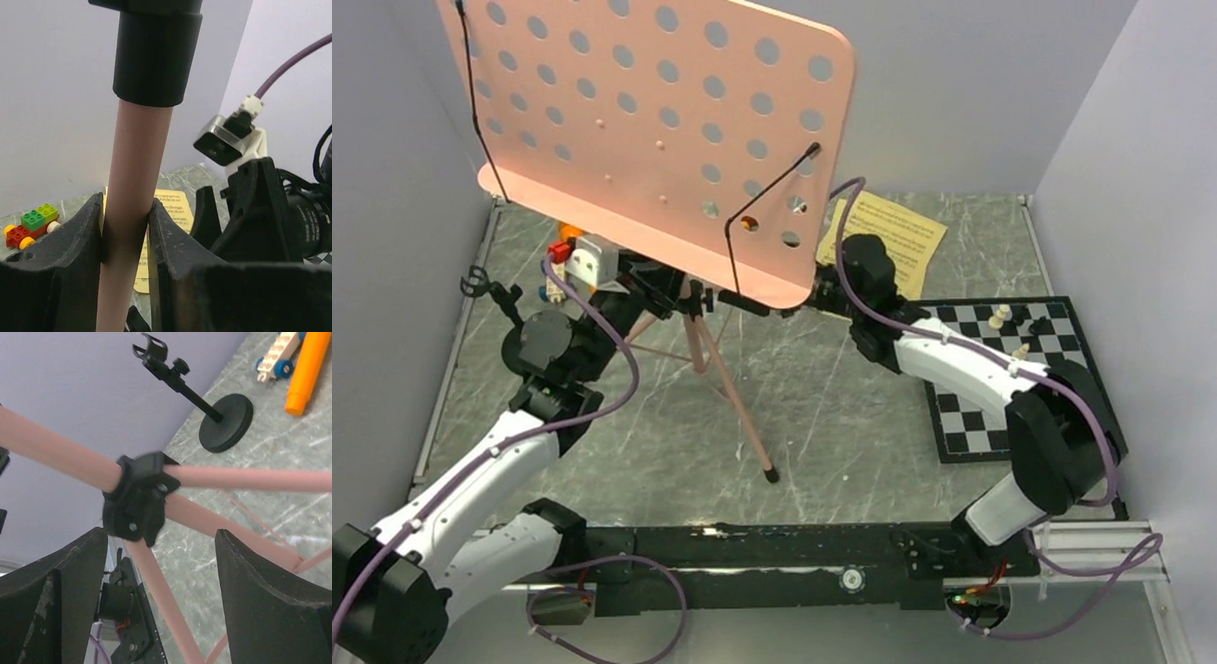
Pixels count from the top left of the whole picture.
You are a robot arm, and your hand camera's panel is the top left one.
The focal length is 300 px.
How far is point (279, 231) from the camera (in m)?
0.204
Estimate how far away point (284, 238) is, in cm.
20.3
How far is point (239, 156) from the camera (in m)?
0.275
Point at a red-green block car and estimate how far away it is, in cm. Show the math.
Pixel: (31, 225)
Edge pixels: (6, 244), (56, 210)
Span in the image = √((56 - 6)² + (244 - 210)²) = 60 px
Real span ≈ 10.9 cm
Distance from the camera = focal length × real span / span in the image = 300 × 10.9 / 60 = 54.5 cm
